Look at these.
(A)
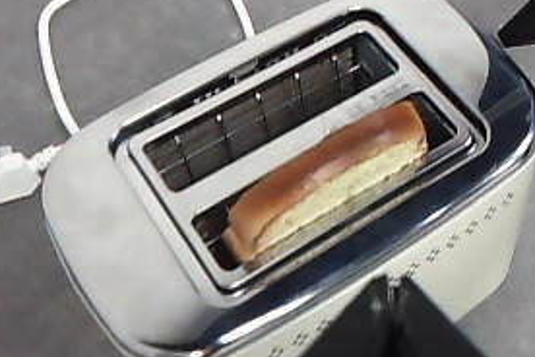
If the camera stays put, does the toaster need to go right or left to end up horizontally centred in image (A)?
right

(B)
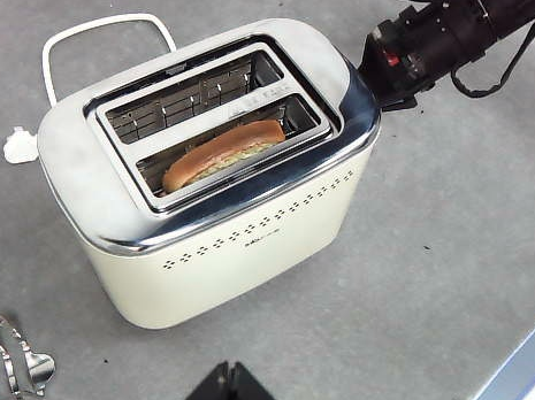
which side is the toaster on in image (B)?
left

